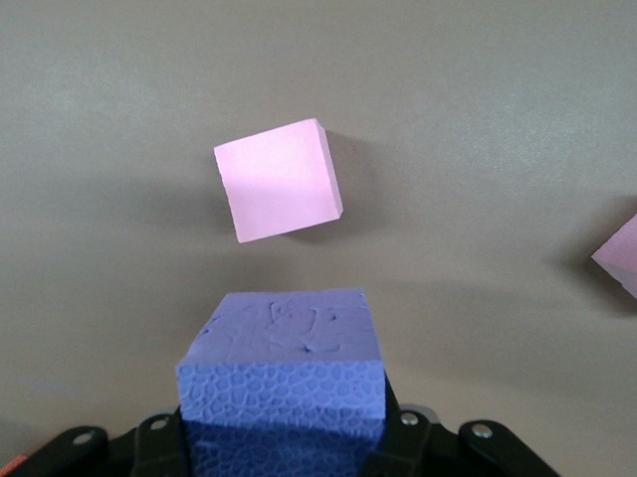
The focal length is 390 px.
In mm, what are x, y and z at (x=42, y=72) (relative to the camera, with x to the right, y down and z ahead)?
(-210, -127, 287)

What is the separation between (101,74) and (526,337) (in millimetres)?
369

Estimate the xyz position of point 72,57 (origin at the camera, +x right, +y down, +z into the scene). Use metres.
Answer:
(-0.185, -0.136, 0.283)

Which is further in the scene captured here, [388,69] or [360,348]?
[388,69]

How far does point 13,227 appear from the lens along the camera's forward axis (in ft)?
1.026

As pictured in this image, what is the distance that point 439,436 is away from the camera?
111 millimetres

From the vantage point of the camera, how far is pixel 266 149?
0.221 metres

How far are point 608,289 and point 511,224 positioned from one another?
0.083m

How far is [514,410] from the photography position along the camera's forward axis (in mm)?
293

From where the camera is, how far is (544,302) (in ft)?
0.901

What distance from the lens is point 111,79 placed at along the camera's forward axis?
0.927ft

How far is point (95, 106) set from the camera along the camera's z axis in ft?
0.944

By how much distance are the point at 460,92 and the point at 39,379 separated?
415 millimetres

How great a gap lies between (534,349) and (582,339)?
0.033 m

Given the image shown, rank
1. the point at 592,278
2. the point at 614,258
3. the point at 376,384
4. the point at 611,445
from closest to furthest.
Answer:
the point at 376,384
the point at 614,258
the point at 592,278
the point at 611,445

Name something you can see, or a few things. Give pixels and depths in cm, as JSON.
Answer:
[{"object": "purple block", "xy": [283, 384], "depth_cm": 10.8}]

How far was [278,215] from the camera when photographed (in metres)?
0.227

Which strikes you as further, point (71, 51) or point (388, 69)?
point (71, 51)
